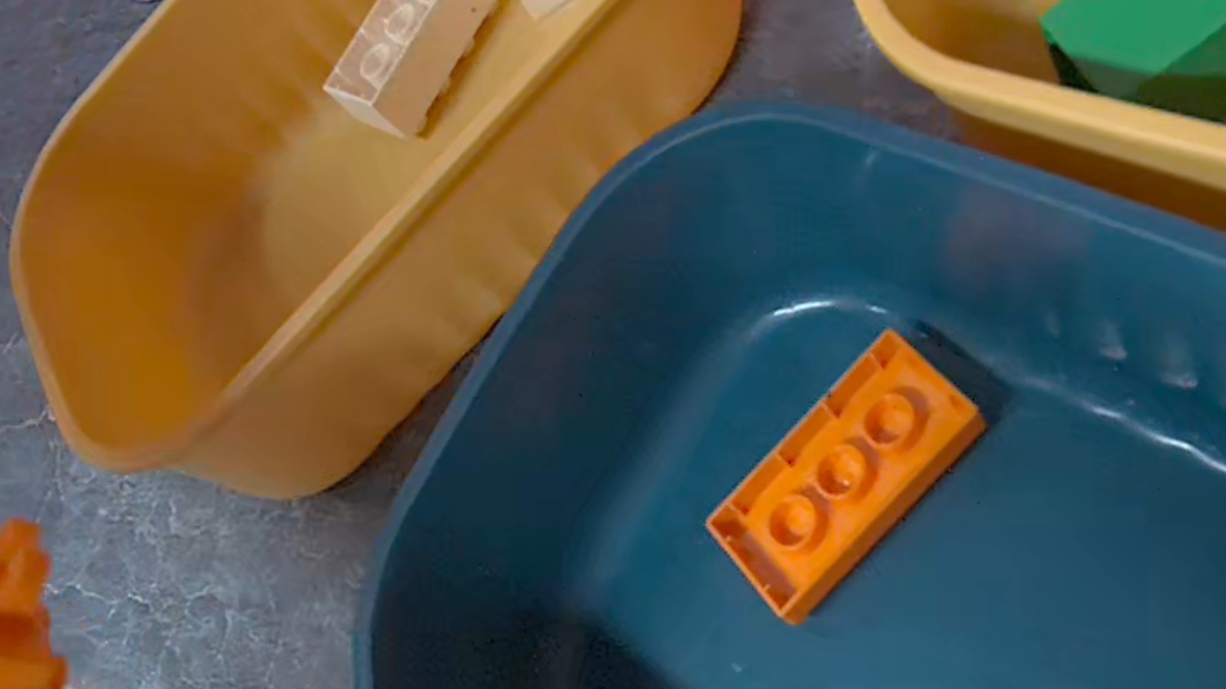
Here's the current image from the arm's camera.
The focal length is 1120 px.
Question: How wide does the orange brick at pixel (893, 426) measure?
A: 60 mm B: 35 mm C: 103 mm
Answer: B: 35 mm

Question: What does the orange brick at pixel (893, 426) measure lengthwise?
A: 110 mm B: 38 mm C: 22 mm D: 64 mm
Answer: D: 64 mm

